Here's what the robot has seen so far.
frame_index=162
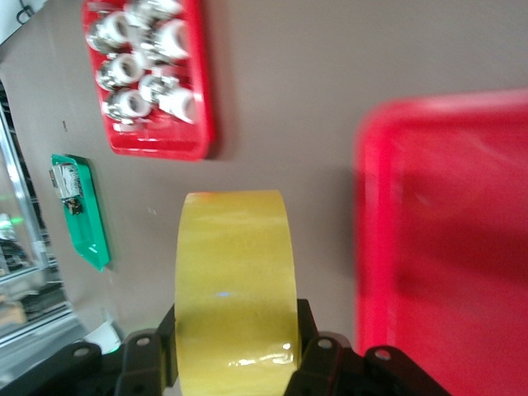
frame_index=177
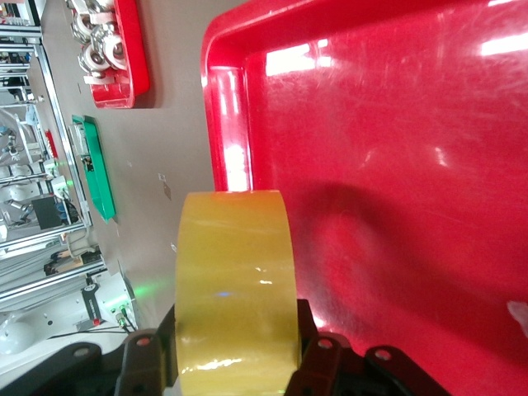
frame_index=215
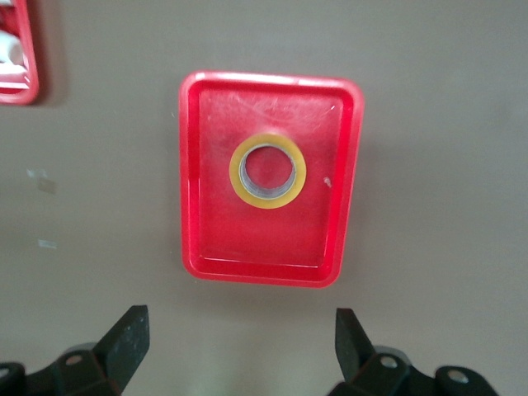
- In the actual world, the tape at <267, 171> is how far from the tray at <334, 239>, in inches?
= 6.1
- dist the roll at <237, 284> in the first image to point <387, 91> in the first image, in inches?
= 8.6
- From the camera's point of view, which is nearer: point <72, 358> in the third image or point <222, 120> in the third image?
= point <72, 358> in the third image
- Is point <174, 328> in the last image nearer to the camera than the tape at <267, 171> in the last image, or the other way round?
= tape at <267, 171> in the last image
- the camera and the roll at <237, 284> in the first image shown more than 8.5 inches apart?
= no
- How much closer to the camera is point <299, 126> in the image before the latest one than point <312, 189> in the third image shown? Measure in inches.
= 11.5
